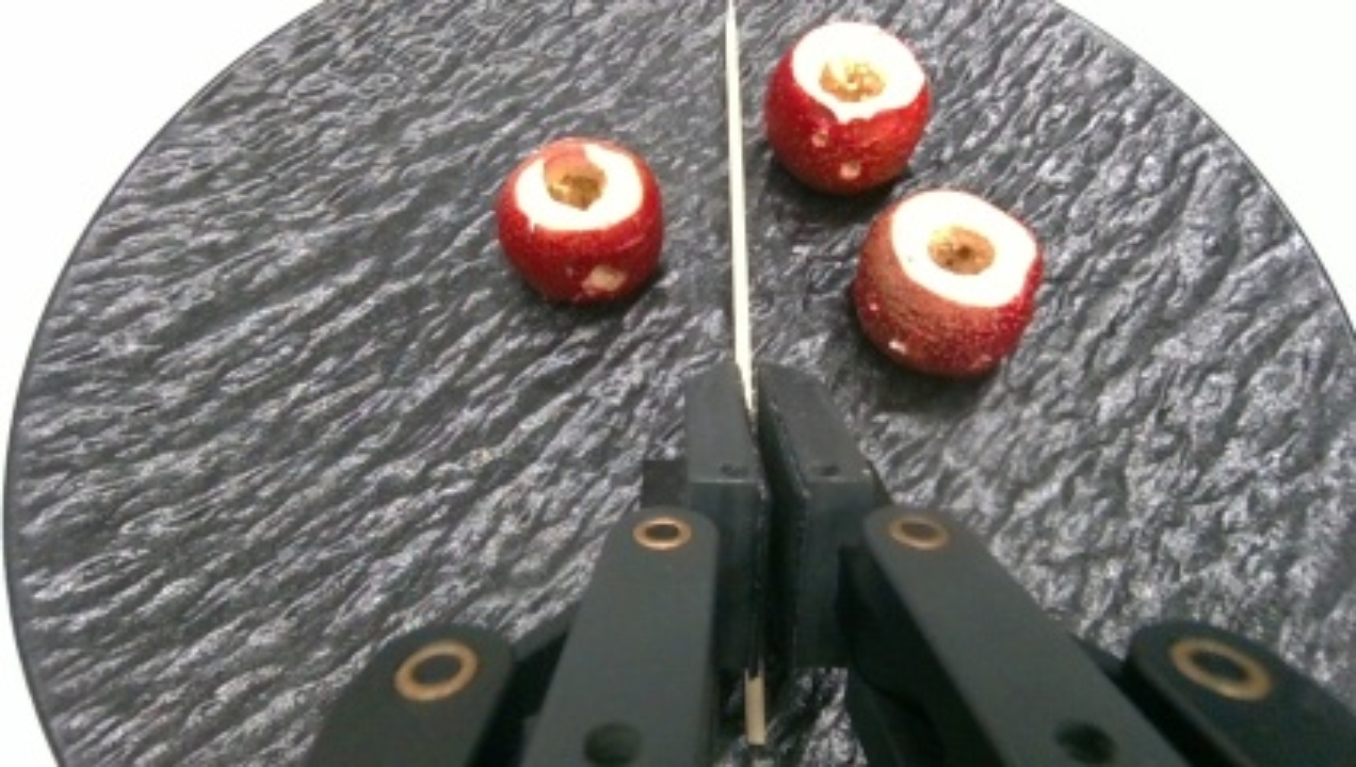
In reality, the red fruit at (580,206) is 0.027 m wide.
The photo places the red fruit at (580,206) at a depth of 0.116 m.
The distance from the camera to the black plate is 0.108 m.
